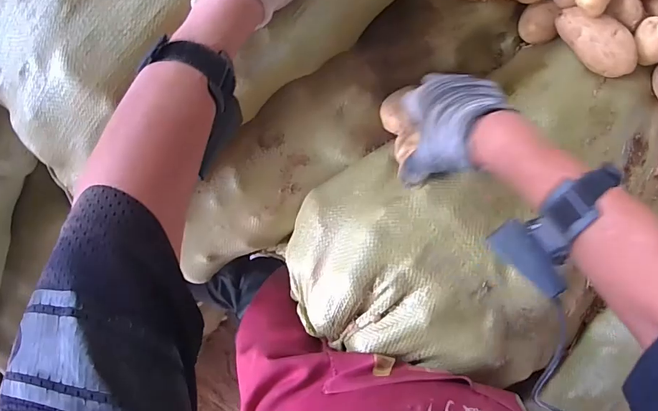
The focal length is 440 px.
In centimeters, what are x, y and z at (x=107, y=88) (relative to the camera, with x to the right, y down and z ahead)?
(-19.6, -9.1, 33.9)

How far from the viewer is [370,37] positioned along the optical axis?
455 millimetres

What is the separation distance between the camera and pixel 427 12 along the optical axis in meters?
0.457

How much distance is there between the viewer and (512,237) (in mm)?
303

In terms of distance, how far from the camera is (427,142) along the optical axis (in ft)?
1.217

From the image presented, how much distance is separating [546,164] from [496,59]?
28.9 cm

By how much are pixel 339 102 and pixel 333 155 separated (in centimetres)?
6.4

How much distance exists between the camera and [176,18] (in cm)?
32.6

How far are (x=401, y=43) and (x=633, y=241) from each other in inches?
13.18

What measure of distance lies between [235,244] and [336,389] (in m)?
0.253

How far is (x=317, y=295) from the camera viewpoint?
1.534 ft

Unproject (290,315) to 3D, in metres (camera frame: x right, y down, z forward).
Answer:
(-0.053, 0.141, 0.556)

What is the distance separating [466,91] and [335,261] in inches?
8.53

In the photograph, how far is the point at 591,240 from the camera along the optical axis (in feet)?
0.843

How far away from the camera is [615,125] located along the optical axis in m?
0.429

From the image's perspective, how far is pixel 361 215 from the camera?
452 mm

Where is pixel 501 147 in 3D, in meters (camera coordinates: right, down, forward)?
(0.125, -0.041, 0.301)
